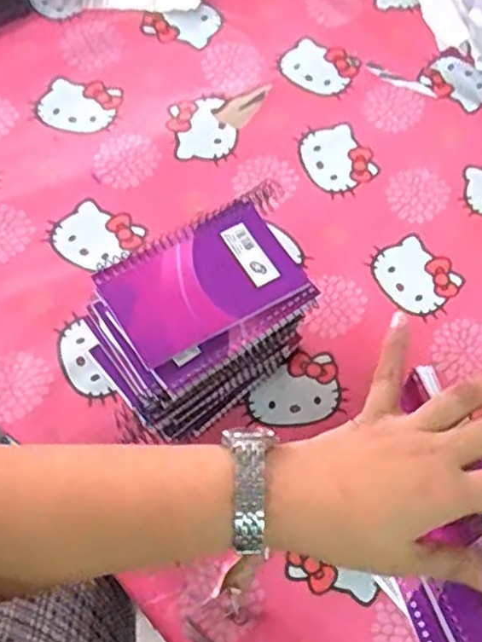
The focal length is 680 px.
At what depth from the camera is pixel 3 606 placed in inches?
20.36

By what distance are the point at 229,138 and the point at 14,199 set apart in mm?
225

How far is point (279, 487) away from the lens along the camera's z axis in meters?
0.325

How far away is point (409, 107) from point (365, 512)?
55.7cm

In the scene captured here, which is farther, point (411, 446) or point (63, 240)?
point (63, 240)

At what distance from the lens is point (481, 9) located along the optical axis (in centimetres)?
83.0

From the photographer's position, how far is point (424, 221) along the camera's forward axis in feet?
2.282

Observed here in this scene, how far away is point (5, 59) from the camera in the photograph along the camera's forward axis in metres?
0.775

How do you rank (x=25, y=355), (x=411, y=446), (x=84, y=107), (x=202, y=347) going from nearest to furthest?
(x=411, y=446), (x=202, y=347), (x=25, y=355), (x=84, y=107)

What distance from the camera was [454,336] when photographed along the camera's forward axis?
2.079 feet

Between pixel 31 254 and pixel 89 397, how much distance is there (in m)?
0.158

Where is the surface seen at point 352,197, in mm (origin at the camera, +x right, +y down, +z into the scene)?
(113, -121, 712)

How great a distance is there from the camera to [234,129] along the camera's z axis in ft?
2.452

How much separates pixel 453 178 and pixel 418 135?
63mm

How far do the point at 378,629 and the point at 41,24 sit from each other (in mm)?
710

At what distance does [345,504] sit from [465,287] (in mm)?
392

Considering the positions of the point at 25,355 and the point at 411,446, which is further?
the point at 25,355

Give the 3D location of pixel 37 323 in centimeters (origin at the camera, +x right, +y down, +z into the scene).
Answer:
(-18.2, 0.4, 61.8)

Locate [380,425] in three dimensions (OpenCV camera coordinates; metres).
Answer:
(0.075, 0.057, 0.362)

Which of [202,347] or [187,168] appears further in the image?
[187,168]

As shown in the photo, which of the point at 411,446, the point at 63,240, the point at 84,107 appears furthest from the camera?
the point at 84,107

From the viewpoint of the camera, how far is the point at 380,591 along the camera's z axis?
1.692 ft

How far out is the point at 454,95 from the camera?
0.773 meters
